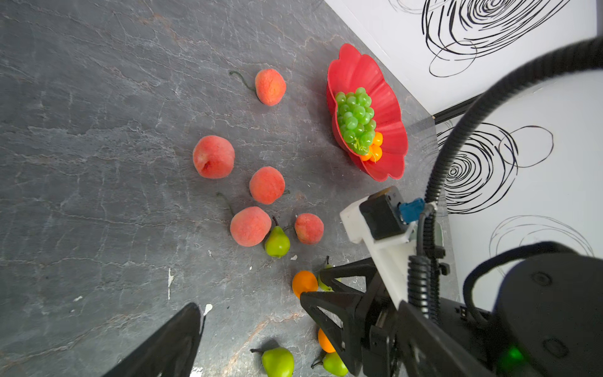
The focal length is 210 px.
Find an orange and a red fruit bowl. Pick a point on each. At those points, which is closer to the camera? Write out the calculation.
Orange: at (304, 280), depth ≈ 26.2 cm
Red fruit bowl: at (355, 71), depth ≈ 43.3 cm
Comparison: 26.2 < 43.3
Closer to the camera: orange
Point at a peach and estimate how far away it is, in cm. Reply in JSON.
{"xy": [214, 151], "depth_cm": 20.8}
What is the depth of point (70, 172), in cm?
17.0
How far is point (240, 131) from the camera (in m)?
0.273
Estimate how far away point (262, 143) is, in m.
0.291
